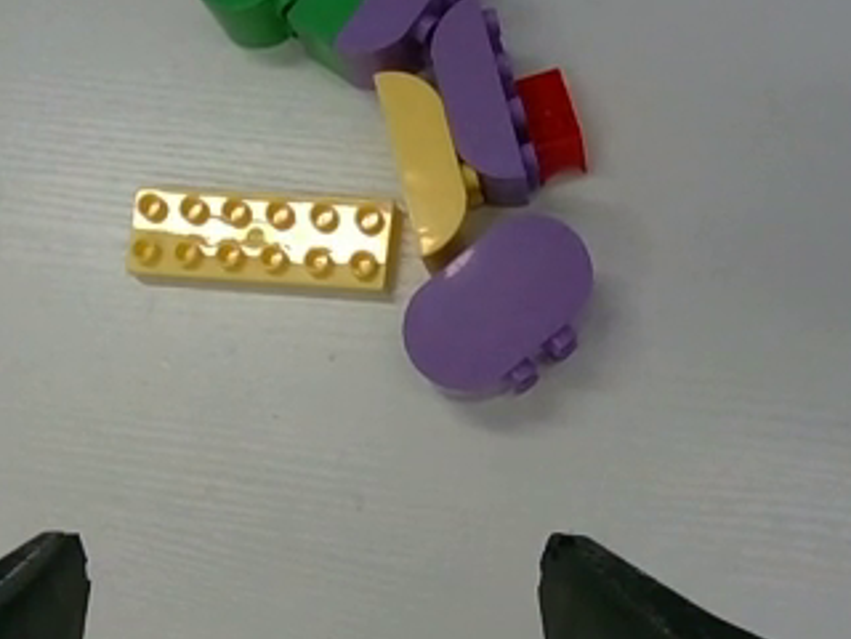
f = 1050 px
The estimated width of the long yellow lego at pixel column 267, row 230 is thirty millimetres.
The actual length of the long yellow lego at pixel column 267, row 230 is close to ninety-eight millimetres.
By my estimate, the small red lego at pixel column 549, row 121 is three hundred thirty-six millimetres from the camera.
